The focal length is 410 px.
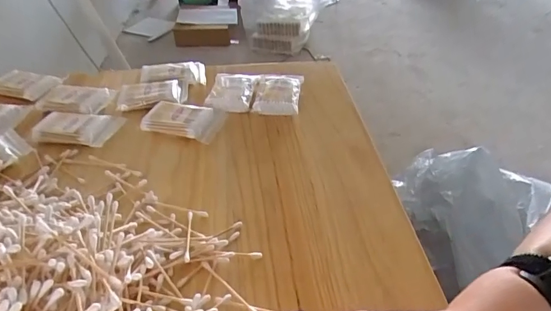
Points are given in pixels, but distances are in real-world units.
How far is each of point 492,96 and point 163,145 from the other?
1.363m

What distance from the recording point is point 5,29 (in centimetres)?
113.3

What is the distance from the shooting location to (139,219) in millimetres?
393

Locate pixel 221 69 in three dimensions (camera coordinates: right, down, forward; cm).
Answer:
(-8.4, -13.5, 65.6)

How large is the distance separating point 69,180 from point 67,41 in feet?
2.791

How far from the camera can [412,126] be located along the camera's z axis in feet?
4.359

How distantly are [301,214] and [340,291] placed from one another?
90mm

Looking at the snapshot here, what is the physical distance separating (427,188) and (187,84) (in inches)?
21.00

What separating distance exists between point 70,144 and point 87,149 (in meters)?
0.027

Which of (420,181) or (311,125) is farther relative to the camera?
(420,181)

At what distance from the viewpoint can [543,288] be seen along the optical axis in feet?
0.799

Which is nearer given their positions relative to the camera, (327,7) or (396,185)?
(396,185)

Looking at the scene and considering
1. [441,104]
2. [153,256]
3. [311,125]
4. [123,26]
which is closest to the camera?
[153,256]

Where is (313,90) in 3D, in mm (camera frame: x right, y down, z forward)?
(53, -90, 568)

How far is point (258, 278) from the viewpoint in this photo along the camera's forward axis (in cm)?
34.0

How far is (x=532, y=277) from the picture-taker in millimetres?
251

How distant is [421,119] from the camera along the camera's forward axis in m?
1.366

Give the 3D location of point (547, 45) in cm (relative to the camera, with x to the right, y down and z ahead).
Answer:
(114.2, -46.0, 167.5)

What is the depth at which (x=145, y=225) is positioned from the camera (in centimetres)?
38.9

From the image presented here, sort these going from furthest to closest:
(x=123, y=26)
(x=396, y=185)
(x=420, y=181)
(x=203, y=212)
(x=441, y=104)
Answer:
(x=123, y=26) → (x=441, y=104) → (x=396, y=185) → (x=420, y=181) → (x=203, y=212)

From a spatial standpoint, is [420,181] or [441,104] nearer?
[420,181]

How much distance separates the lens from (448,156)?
0.856 metres

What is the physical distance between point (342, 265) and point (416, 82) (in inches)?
52.59
